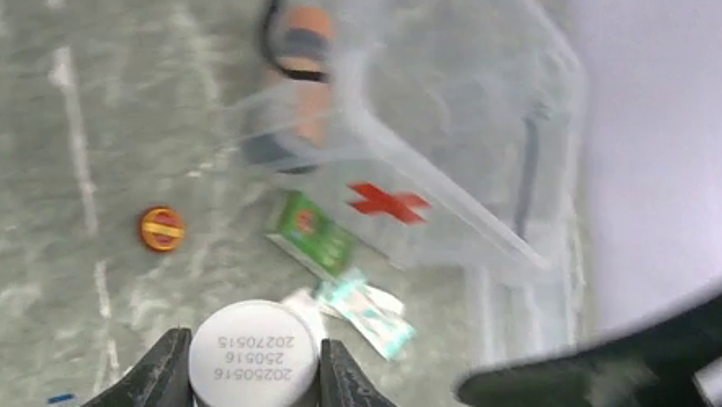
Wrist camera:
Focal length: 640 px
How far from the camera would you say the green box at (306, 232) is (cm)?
Somewhere near 41.4 centimetres.
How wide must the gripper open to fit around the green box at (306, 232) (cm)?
It measures about 3.6 centimetres.
